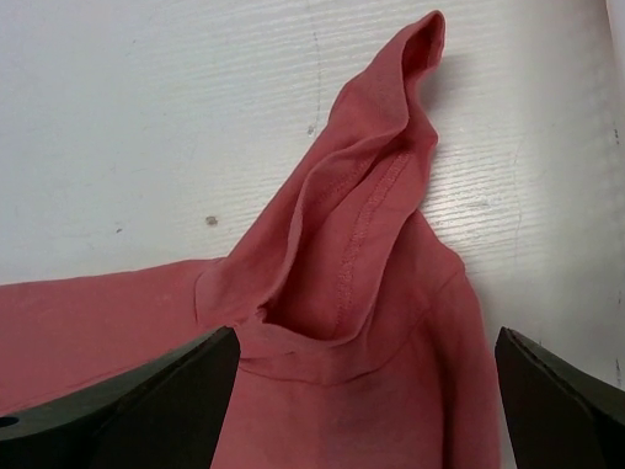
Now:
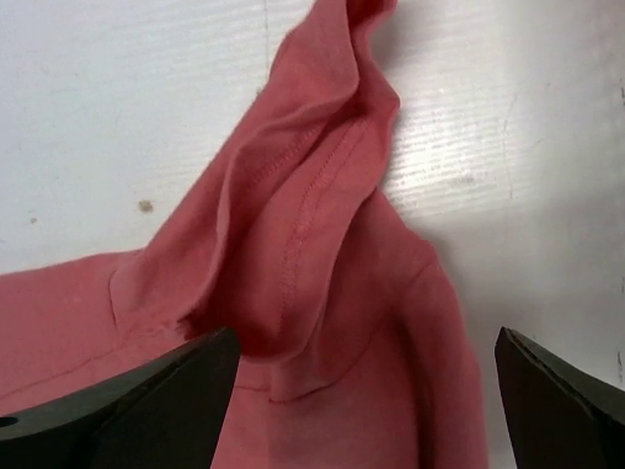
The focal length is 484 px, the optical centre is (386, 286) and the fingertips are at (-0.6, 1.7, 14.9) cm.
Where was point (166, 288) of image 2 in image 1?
[241, 291]
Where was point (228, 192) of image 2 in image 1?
[301, 208]
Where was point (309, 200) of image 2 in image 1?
[363, 215]
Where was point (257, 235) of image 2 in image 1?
[319, 245]
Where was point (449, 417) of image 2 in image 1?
[469, 408]
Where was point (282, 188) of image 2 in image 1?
[340, 207]
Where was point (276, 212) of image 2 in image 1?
[335, 225]
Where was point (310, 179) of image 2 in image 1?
[364, 199]
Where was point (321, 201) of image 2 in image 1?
[373, 216]
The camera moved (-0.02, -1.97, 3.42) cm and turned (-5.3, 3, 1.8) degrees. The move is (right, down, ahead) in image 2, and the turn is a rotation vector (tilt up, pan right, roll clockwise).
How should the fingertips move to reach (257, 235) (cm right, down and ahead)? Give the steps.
Same point in image 1: (319, 245)
Lens distortion: small
Corrected for the turn = (319, 245) rotated by (5.3, -3, -1.8) degrees = (290, 201)
Disparity in y = 201 - 235 = -34 px
Pixels from centre = 201 - 286 = -85 px
Depth = (focal length * move down - pixels from centre * move ahead) / disparity = (484 * (-1.97) - (-85) * 3.42) / (-34) = (-953.48 - (-290.7)) / (-34) = -662.78 / (-34) = 19.5 cm
Right of the camera = (x - centre x) * depth / focal length = (257 - 386) * 19.5 / 484 = -5.2 cm
Down from the camera = (y - centre y) * depth / focal length = (235 - 286) * 19.5 / 484 = -2.1 cm
Offset = (right, down, depth) - fingertips = (-5.2, -2.1, 19.5) - (-0.6, 1.7, 14.9) = (-4.6, -3.8, 4.6) cm
Would closing now pinch that exact spot? no
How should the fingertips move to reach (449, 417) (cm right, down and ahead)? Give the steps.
Same point in image 1: (469, 408)
Lens distortion: small
Corrected for the turn = (469, 408) rotated by (5.3, -3, -1.8) degrees = (445, 358)
Disparity in y = 358 - 417 = -59 px
Pixels from centre = 358 - 286 = 72 px
Depth = (focal length * move down - pixels from centre * move ahead) / disparity = (484 * (-1.97) - 72 * 3.42) / (-59) = (-953.48 - 246.24) / (-59) = -1199.72 / (-59) = 20.3 cm
Right of the camera = (x - centre x) * depth / focal length = (449 - 386) * 20.3 / 484 = 2.6 cm
Down from the camera = (y - centre y) * depth / focal length = (417 - 286) * 20.3 / 484 = 5.5 cm
Offset = (right, down, depth) - fingertips = (2.6, 5.5, 20.3) - (-0.6, 1.7, 14.9) = (3.2, 3.8, 5.4) cm
Would closing now pinch that exact spot? no
